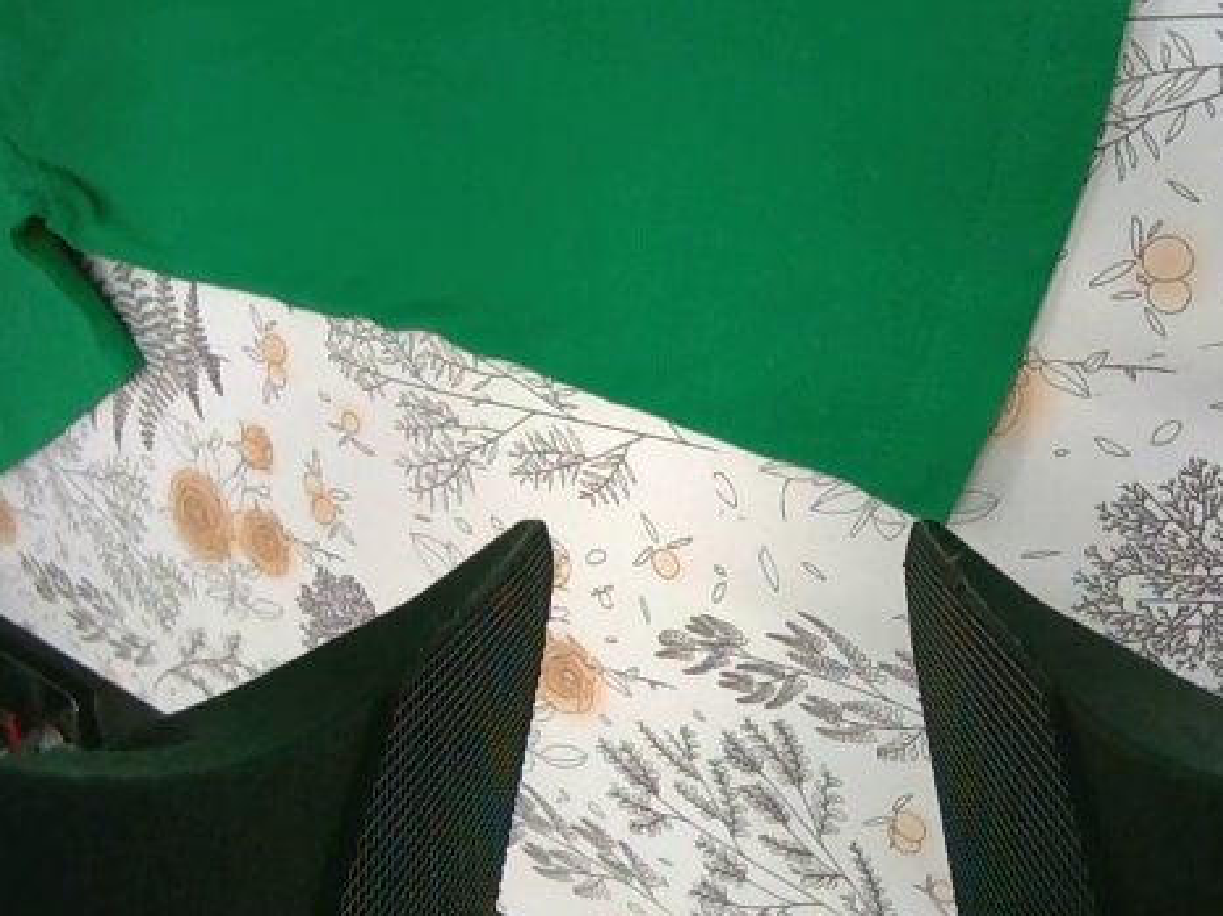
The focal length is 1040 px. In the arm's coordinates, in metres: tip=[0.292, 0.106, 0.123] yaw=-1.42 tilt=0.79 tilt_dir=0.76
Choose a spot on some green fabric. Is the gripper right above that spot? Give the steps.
Green fabric: at (678, 87)
Where the gripper would land: (967, 387)
Gap right in the image ≈ -0.077 m
Gap up in the image ≈ 0.069 m
Image right, in the arm's axes = (cos(yaw), sin(yaw)) = (cos(-1.42), sin(-1.42)) = (0.150, -0.989)
Image up, in the arm's axes = (-sin(yaw), cos(yaw)) = (0.989, 0.150)
Move = gap right × image right + gap up × image up = -0.077 × (0.150, -0.989) + 0.069 × (0.989, 0.150) = (0.057, 0.087) m
New position = tip + move = (0.292, 0.106) + (0.057, 0.087) = (0.349, 0.193) m
Length of the move = √(0.057² + 0.087²) = 0.104 m
Lined up (within 0.02 m)? 0.104 ≥ 0.02, so no
